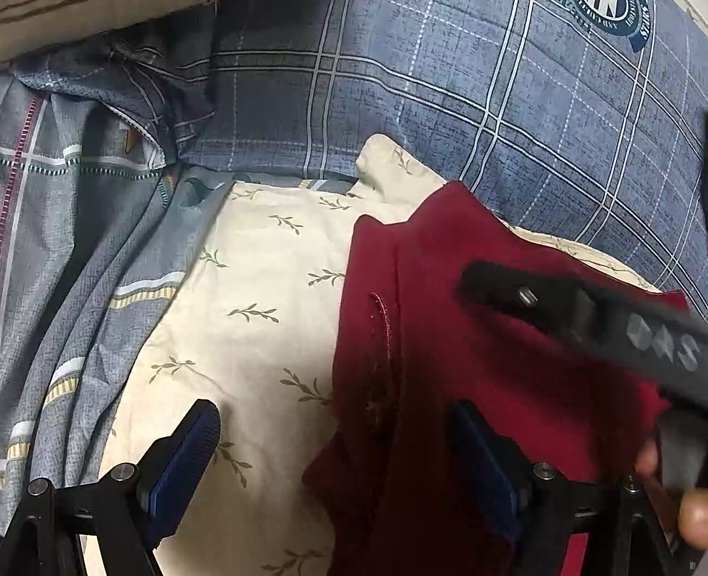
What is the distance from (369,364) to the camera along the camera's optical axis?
12.2cm

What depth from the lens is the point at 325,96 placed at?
9.74 inches

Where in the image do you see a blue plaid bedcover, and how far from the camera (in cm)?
[436,75], 23.4 cm

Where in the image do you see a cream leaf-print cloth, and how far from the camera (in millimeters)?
[250,294], 174 millimeters

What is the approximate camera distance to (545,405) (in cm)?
11.2

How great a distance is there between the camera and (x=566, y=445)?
10.2cm

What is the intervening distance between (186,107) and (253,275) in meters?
0.190

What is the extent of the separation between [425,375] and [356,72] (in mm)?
238

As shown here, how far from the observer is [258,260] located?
193 mm

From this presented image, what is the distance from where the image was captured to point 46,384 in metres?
0.106

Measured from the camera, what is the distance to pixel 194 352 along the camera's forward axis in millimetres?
145

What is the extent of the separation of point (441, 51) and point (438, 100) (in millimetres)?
47

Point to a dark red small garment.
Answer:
(442, 375)

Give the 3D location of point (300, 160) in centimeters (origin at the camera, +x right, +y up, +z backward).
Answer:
(-4.6, 11.4, -28.3)

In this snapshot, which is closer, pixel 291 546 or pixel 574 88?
pixel 291 546

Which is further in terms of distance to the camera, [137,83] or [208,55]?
[208,55]

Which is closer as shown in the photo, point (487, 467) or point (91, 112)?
point (487, 467)

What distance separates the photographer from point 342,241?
8.62 inches

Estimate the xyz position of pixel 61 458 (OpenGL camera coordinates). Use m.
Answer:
(-0.128, -0.073, -0.091)

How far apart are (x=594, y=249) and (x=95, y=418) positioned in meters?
0.434
